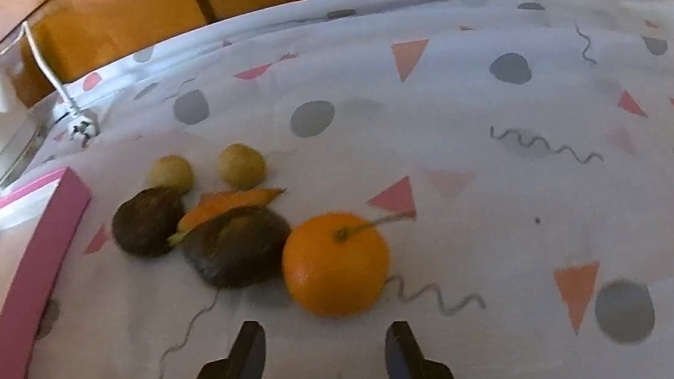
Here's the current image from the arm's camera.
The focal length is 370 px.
Operator: In this image, which is closer: the carrot or the round orange at pixel <333, 277>?
A: the carrot B: the round orange
Robot: B
Operator: Edge to edge, how wide is the round orange at pixel <333, 277>?
A: 86mm B: 8mm C: 39mm D: 18mm
Robot: C
Operator: At what distance from the camera does the patterned cloth appear?
A: 239mm B: 366mm C: 156mm D: 102mm
Robot: C
